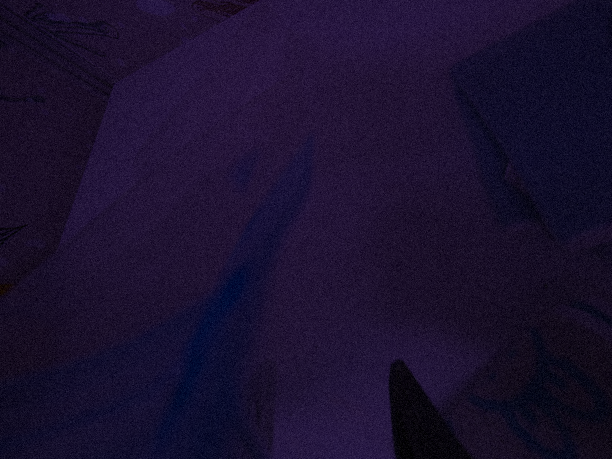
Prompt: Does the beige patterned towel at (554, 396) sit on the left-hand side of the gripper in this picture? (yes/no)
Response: no

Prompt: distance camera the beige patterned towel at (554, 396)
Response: about 0.113 m

